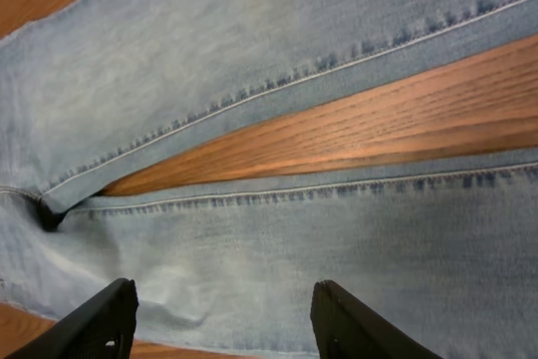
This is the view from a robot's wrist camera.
(1) How does the arm need to move the fingertips, in the gripper frame, to reach the blue garment at (123, 80)? I need it in m. Answer in a sentence.
Solution: That's 0.112 metres left, 0.022 metres up and 0.292 metres forward.
